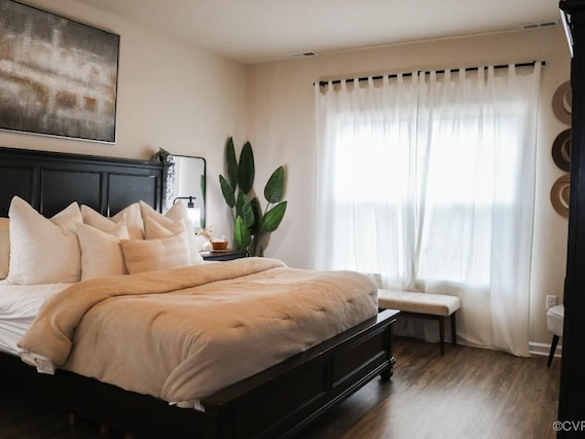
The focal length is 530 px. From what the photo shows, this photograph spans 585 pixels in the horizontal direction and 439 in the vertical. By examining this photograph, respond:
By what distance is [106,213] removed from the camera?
4283mm

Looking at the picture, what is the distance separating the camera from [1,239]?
336cm

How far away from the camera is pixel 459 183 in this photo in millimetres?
4811

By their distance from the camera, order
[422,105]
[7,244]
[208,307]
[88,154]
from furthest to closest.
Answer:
[422,105] > [88,154] > [7,244] > [208,307]

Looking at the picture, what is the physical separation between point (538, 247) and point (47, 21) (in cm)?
428

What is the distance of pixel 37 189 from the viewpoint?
3.78 metres

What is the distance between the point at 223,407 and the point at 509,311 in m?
3.25

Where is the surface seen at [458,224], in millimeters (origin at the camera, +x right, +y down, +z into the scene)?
(1487, 46, 4807)

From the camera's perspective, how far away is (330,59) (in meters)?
5.54

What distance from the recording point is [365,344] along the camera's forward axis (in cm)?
346

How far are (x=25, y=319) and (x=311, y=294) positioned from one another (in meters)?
1.55

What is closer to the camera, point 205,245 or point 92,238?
point 92,238

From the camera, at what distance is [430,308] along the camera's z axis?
447 centimetres

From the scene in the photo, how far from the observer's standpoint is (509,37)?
466 cm

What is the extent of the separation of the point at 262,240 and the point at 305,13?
2559 mm

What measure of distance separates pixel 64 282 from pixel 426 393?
2452 mm

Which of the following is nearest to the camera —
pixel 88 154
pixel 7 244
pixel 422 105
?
pixel 7 244

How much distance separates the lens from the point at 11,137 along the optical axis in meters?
3.72

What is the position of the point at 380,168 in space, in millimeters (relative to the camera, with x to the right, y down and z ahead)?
(853, -496, 5158)

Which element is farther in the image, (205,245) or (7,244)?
(205,245)

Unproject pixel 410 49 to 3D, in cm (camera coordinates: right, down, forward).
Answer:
(113, -162, 510)

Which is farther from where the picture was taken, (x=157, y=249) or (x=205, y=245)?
(x=205, y=245)

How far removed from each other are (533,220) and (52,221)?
12.3 feet
